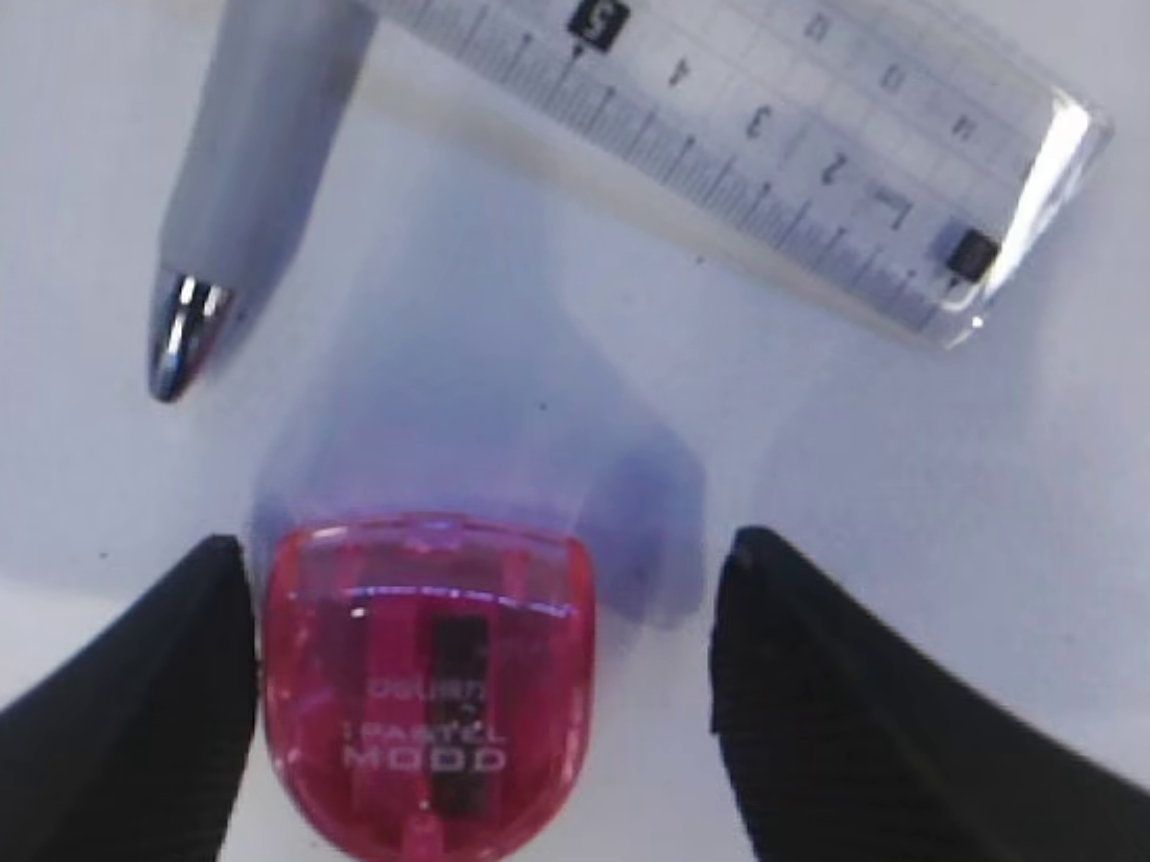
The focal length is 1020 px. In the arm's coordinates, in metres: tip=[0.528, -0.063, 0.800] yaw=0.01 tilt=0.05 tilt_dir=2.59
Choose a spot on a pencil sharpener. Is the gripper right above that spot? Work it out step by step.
Pencil sharpener: pixel (428, 637)
Spot straight below the gripper: (476, 561)
Error right in the picture ≈ -0.005 m
Error up in the picture ≈ -0.002 m
Picture right, in the arm's axes = (cos(yaw), sin(yaw)) = (cos(0.01), sin(0.01)) = (1.000, 0.010)
Picture up, in the arm's axes = (-sin(yaw), cos(yaw)) = (-0.010, 1.000)
Move = error right · picture right + error up · picture up = -0.005 · (1.000, 0.010) + (-0.002) · (-0.010, 1.000) = (-0.005, -0.002) m
New position = tip + move = (0.528, -0.063) + (-0.005, -0.002) = (0.523, -0.065) m
Length of the move = √((-0.005)² + (-0.002)²) = 0.005 m
Lined up (within 0.02 m)? 0.005 < 0.02, so yes
